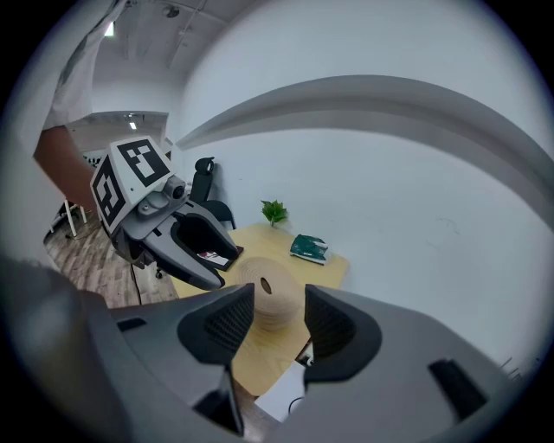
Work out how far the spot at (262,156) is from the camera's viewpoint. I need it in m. 0.823 m
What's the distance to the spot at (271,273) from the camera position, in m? 0.379 m
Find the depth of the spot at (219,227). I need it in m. 0.193 m
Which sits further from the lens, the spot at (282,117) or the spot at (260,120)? the spot at (260,120)
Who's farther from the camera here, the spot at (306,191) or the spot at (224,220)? the spot at (224,220)
